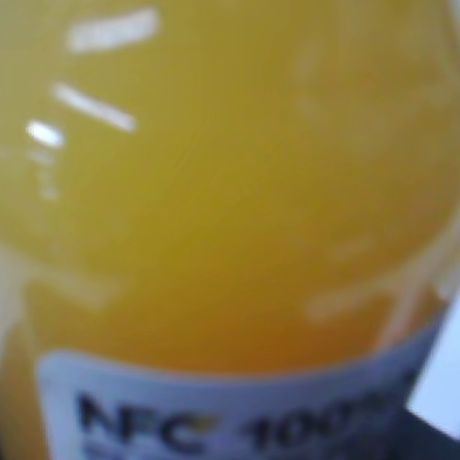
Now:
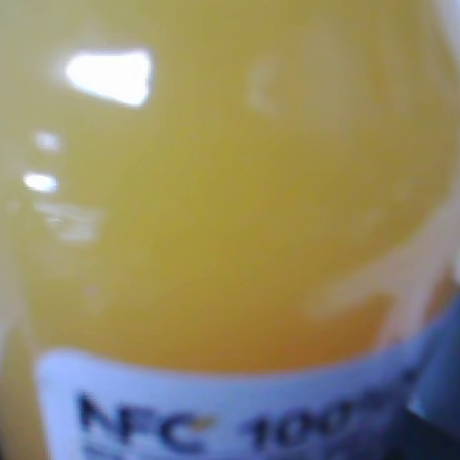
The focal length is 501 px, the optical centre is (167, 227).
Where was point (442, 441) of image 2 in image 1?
on the gripper
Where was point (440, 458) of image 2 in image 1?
on the gripper
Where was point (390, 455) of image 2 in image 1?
on the gripper
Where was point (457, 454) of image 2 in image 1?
on the gripper
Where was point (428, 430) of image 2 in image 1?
on the gripper
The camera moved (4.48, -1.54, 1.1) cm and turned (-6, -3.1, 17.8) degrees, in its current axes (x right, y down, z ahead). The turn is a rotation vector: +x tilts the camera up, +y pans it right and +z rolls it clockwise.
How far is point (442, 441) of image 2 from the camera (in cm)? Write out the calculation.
In image 1: it moves with the camera, so can't triangulate
Depth by eye ≈ 7.1 cm
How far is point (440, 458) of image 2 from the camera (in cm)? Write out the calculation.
In image 1: it moves with the camera, so can't triangulate
Depth by eye ≈ 6.8 cm
